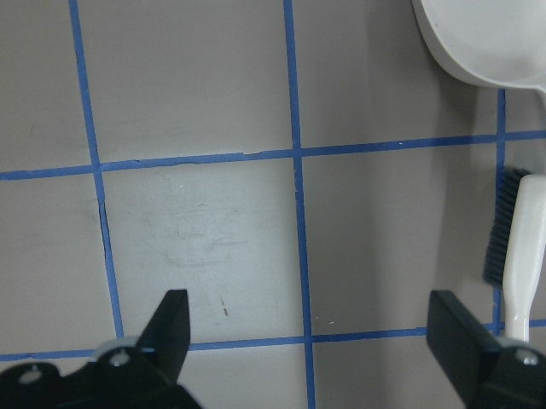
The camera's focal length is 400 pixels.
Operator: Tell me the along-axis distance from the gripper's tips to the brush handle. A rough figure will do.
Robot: 0.27 m
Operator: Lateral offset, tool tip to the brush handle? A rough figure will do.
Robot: Right 0.25 m
